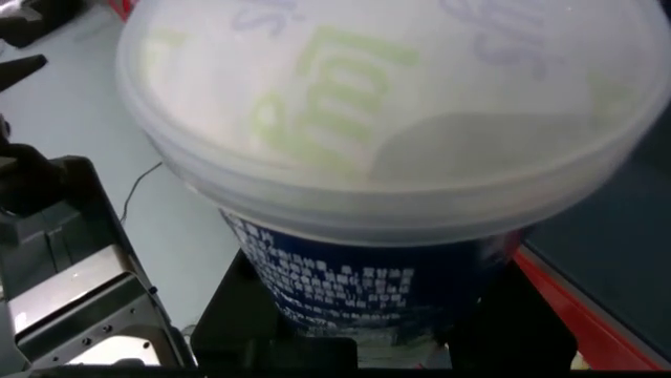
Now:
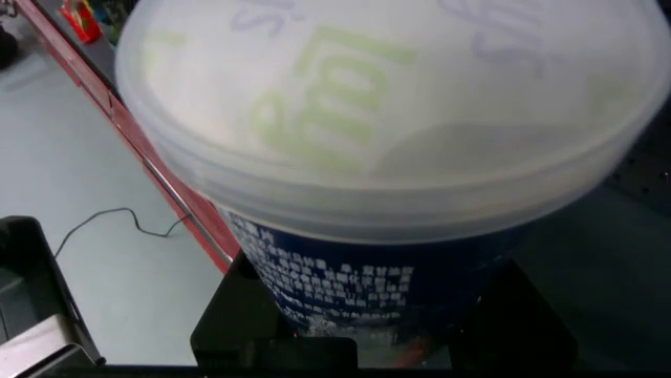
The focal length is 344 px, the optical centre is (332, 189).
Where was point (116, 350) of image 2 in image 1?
[190, 287]
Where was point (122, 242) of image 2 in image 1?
[187, 189]
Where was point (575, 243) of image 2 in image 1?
out of view
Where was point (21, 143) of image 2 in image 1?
[85, 93]
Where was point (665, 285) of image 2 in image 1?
out of view
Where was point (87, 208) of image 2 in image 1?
[152, 156]
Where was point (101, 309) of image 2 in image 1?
[172, 250]
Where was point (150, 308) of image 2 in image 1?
[218, 251]
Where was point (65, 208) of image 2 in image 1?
[131, 156]
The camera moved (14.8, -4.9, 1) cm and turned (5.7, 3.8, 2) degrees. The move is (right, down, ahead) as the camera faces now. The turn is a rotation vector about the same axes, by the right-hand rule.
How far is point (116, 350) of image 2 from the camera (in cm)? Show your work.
In image 1: (190, 287)
Lens distortion: small
Without the rotation = (190, 287) rotated by (-5.7, -3.8, -2) degrees = (161, 335)
Disparity in x = 161 - 116 = 45 px
Pixels from centre = 161 - 332 = -171 px
Depth = (focal length * move right - pixels from centre * move ahead) / disparity = (344 * 14.8 - (-171) * 1) / 45 = (5091.2 - (-171)) / 45 = 5262.2 / 45 = 116.9 cm
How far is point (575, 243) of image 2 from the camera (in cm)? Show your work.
In image 1: out of view, so can't triangulate
Depth by eye ~ 29.2 cm
